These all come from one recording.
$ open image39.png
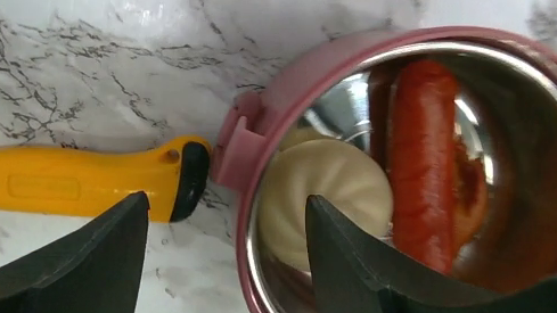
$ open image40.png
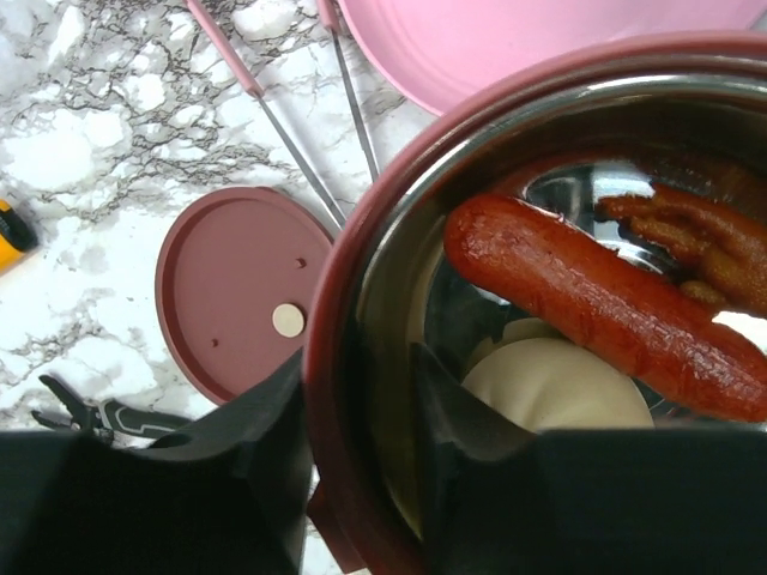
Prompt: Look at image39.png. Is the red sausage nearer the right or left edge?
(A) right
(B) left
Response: A

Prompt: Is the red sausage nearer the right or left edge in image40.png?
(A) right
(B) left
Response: A

